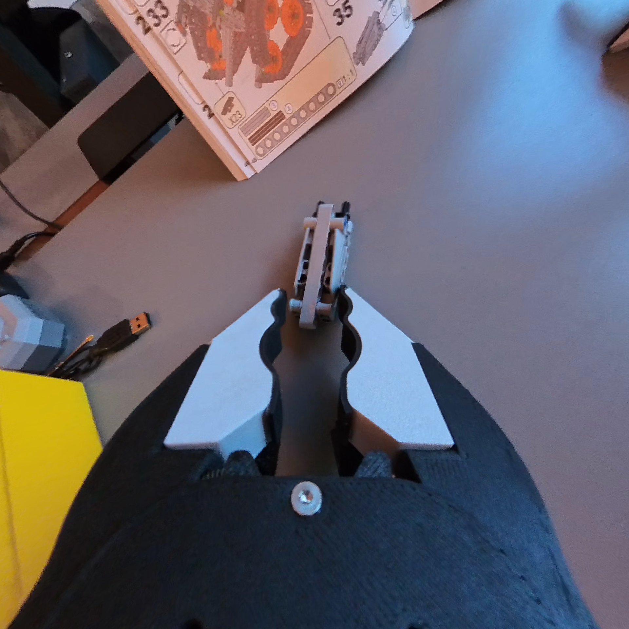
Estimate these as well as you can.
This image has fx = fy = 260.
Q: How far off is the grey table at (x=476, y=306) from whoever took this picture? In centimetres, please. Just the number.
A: 13.4
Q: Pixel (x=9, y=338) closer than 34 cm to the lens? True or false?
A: True
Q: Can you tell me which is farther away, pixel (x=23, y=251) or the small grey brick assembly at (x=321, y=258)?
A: pixel (x=23, y=251)
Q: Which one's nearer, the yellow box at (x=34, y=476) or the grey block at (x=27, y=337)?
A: yellow box
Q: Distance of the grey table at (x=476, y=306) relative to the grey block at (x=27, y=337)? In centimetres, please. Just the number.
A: 27.9
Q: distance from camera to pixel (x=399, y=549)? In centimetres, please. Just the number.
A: 4.4
